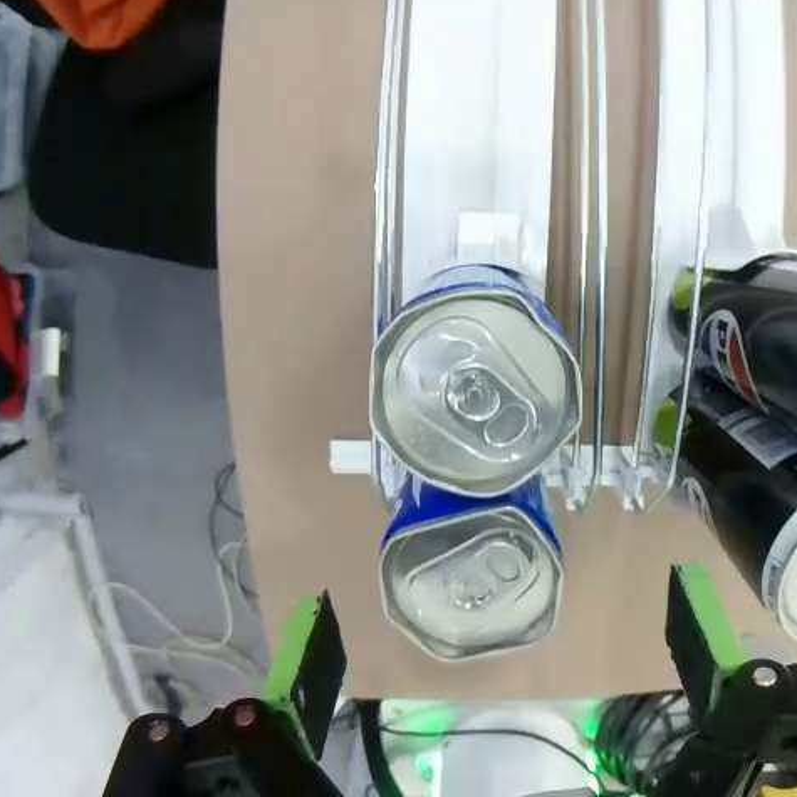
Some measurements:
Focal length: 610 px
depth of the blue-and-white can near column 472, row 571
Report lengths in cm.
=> I'd estimate 15.6 cm.
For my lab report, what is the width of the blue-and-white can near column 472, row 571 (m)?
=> Somewhere near 0.049 m.
